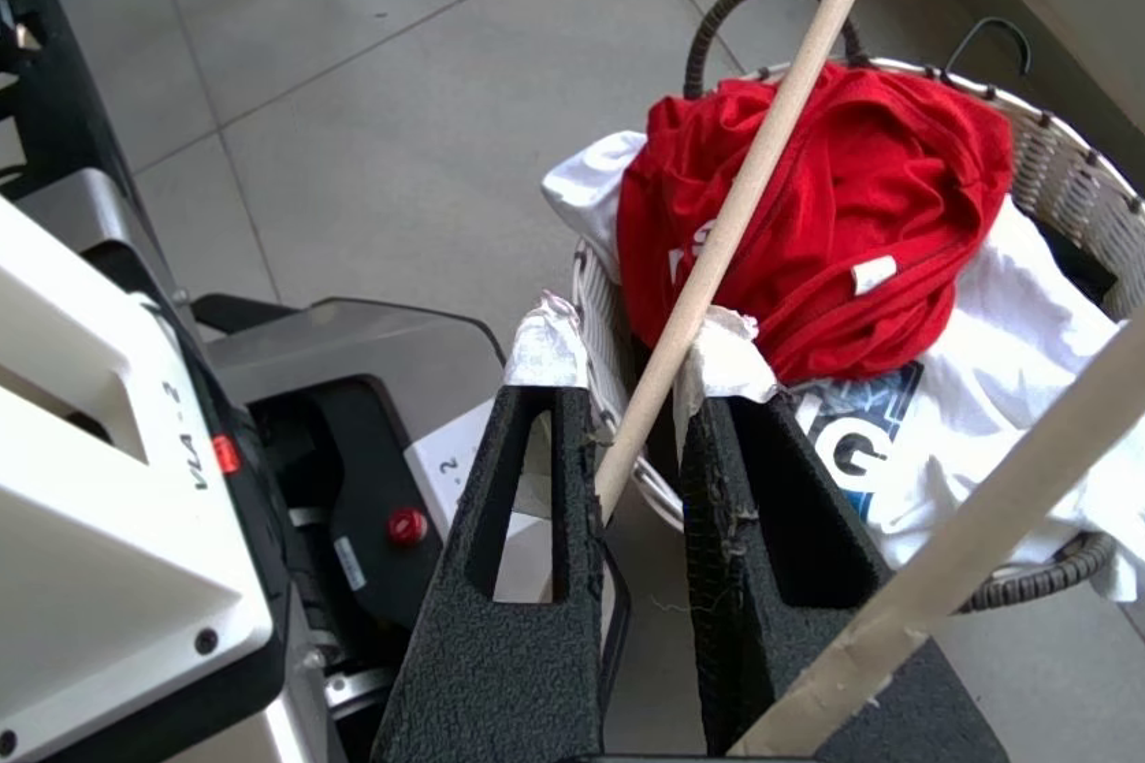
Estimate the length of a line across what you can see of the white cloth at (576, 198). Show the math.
Physical size ≈ 5.7 cm
Opposite edges: (542, 192), (618, 206)
Apparent size = √((618 - 542)² + (206 - 192)²) = 77 px
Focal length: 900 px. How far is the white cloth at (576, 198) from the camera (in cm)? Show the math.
Depth = focal length · physical size / apparent size = 900 · 5.7 / 77 = 66.6 cm
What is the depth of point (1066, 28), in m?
0.863
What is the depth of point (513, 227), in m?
1.067
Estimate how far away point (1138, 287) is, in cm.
56.4
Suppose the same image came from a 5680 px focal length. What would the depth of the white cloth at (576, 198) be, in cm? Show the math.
Depth = focal length · physical size / apparent size = 5680 · 5.7 / 77 = 420.5 cm
